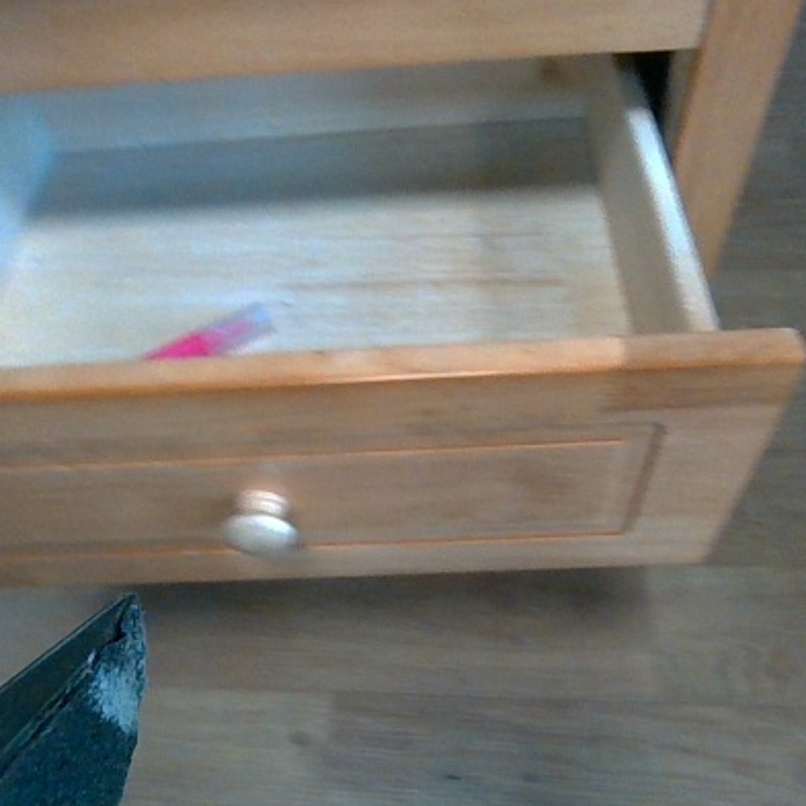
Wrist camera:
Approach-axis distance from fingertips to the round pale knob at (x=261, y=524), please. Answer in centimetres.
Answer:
Estimated 16.4 centimetres.
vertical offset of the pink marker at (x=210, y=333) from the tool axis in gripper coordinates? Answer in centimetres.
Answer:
You'd move 9.3 centimetres down.
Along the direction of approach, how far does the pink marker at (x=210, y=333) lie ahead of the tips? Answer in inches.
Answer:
Roughly 12.0 inches.
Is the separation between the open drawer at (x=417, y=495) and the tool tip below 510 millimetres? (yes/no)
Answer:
Yes.
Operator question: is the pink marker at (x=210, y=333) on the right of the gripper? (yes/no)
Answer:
No.
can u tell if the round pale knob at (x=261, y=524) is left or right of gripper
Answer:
Left, I think.
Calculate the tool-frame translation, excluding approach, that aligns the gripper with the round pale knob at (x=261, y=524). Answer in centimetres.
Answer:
You'd move 5.8 centimetres left and 10.7 centimetres down.
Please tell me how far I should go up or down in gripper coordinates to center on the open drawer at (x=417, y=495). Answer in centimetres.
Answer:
Go 10.4 centimetres down.
